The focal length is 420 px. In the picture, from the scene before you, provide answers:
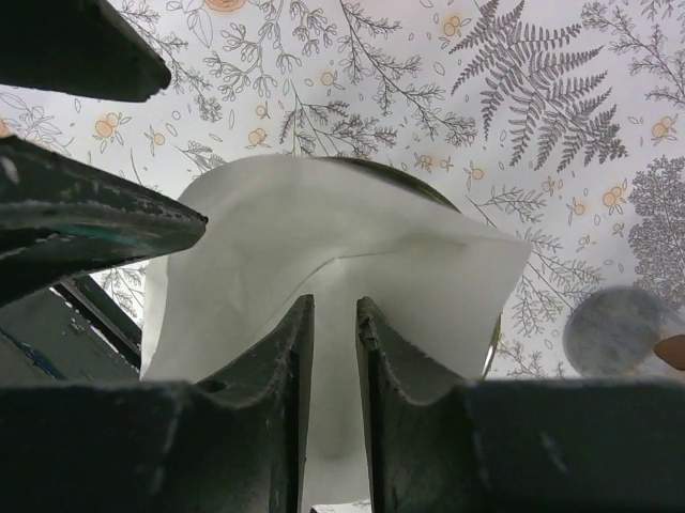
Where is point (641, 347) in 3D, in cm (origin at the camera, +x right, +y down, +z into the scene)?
(26.2, 7.8, 36.2)

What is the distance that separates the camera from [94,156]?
32.2 centimetres

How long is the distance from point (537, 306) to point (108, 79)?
1.141 ft

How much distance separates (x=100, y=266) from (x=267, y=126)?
242 millimetres

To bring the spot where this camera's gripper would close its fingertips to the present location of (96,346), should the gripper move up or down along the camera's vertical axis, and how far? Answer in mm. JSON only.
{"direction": "down", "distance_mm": 60}

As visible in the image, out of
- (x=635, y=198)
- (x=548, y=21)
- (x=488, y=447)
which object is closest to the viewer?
(x=488, y=447)

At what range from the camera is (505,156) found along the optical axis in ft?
1.05

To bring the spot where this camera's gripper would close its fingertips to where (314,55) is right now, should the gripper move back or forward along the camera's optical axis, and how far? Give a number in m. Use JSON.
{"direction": "forward", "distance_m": 0.154}

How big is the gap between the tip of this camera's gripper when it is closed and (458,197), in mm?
214

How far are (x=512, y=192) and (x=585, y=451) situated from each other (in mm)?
327

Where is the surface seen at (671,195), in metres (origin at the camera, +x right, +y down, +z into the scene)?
(0.262, -0.050, 0.328)

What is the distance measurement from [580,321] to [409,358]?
325 mm

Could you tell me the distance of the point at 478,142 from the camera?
319 millimetres

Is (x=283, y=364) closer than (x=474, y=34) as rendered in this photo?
Yes

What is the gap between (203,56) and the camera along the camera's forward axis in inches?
11.93

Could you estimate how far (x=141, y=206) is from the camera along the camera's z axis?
0.259 ft

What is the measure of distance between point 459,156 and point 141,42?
0.27m

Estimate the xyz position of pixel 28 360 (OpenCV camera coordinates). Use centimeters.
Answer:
(-27.3, 9.0, 36.3)

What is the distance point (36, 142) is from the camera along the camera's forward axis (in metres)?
0.32

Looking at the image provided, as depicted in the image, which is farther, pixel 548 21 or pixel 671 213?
pixel 671 213

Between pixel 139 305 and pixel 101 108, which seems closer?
pixel 101 108

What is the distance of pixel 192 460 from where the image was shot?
3.7cm

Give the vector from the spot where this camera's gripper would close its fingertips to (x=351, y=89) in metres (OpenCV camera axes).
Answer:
(0.010, -0.142, 0.160)

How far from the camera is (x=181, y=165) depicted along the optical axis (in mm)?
323

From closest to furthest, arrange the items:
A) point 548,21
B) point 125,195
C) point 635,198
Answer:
point 125,195
point 548,21
point 635,198

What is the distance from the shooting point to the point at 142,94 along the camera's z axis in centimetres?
10.9

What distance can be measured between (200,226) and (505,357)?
33.2 centimetres
